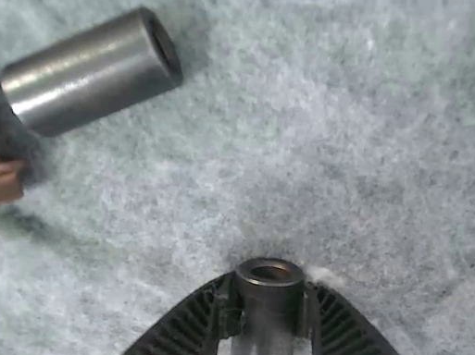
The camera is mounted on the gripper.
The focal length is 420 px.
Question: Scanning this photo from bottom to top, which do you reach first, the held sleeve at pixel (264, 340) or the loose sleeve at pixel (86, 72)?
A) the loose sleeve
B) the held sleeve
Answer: B

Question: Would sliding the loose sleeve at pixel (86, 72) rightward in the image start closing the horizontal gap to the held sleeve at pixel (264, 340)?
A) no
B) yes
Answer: B

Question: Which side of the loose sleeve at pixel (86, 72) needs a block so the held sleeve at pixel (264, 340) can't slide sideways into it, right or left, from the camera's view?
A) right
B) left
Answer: A

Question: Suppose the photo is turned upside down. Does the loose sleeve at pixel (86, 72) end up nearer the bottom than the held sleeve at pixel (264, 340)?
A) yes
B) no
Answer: A

